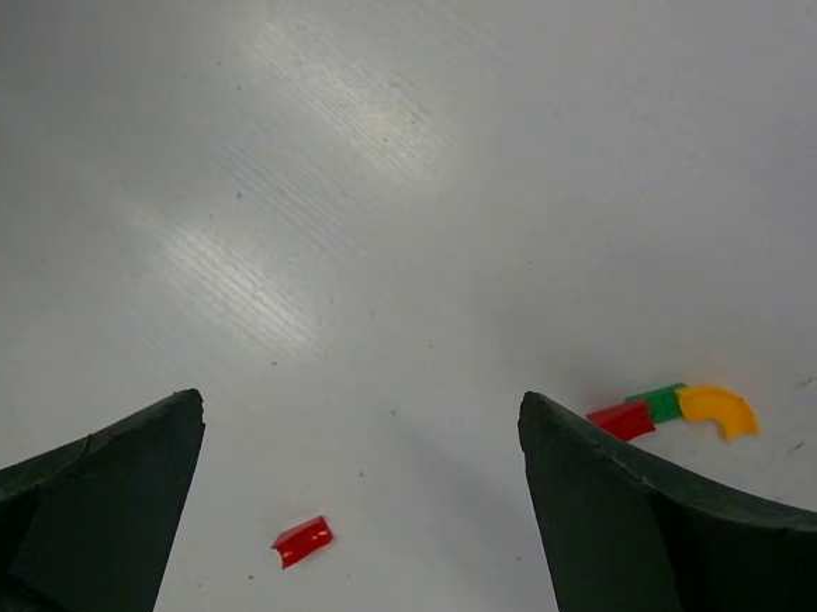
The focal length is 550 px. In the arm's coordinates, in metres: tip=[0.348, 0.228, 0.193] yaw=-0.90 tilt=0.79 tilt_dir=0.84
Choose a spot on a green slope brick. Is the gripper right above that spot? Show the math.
Green slope brick: pixel (663, 400)
Going straight down, the gripper lands at: (424, 337)
Offset right in the image ≈ 0.130 m
Offset up in the image ≈ -0.031 m
Image right, in the arm's axes = (cos(yaw), sin(yaw)) = (cos(-0.90), sin(-0.90)) = (0.622, -0.783)
Image up, in the arm's axes = (-sin(yaw), cos(yaw)) = (0.783, 0.622)
Move = offset right × image right + offset up × image up = 0.130 × (0.622, -0.783) + (-0.031) × (0.783, 0.622) = (0.057, -0.121) m
New position = tip + move = (0.348, 0.228) + (0.057, -0.121) = (0.405, 0.107) m
Distance to move = √(0.057² + (-0.121)²) = 0.134 m
Lined up (within 0.02 m)? 0.134 ≥ 0.02, so no
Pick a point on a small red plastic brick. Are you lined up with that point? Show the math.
Small red plastic brick: pixel (312, 535)
Going straight down, the gripper lands at: (424, 337)
Offset right in the image ≈ -0.068 m
Offset up in the image ≈ -0.124 m
Image right, in the arm's axes = (cos(yaw), sin(yaw)) = (cos(-0.90), sin(-0.90)) = (0.622, -0.783)
Image up, in the arm's axes = (-sin(yaw), cos(yaw)) = (0.783, 0.622)
Move = offset right × image right + offset up × image up = -0.068 × (0.622, -0.783) + (-0.124) × (0.783, 0.622) = (-0.139, -0.024) m
New position = tip + move = (0.348, 0.228) + (-0.139, -0.024) = (0.209, 0.204) m
Distance to move = √((-0.139)² + (-0.024)²) = 0.141 m
Lined up (within 0.02 m)? 0.141 ≥ 0.02, so no
